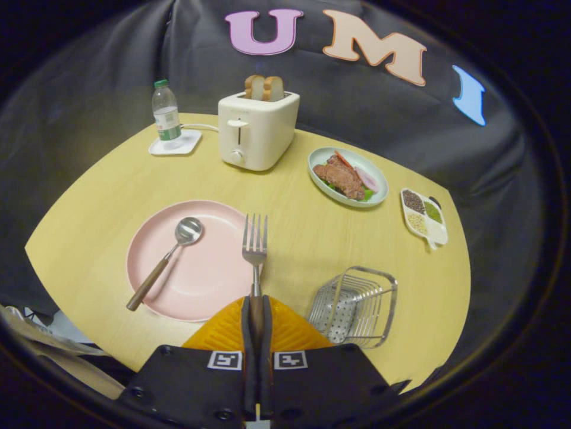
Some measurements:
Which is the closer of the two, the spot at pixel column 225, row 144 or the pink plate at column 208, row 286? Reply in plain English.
Looking at the spot at pixel column 225, row 144 and the pink plate at column 208, row 286, the camera sits closer to the pink plate at column 208, row 286.
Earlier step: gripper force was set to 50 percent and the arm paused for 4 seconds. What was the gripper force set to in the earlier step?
50 percent
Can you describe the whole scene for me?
A light wooden table is set with a pink plate holding a spoon, a cream toaster with bread in it, a bottle with a green cap, a dish of meat, a divided dish of seasonings and a wire basket. A gripper at the bottom of the view is holding a fork. Dark fabric hangs behind the table, with large colored letters on it.
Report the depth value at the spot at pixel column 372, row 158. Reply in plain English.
The estimated depth of the spot at pixel column 372, row 158 from the camera is 55.2 cm.
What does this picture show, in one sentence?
A gripper holds a fork over a table laid with food, dishes and a small kitchen appliance.
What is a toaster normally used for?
Browning slices of bread
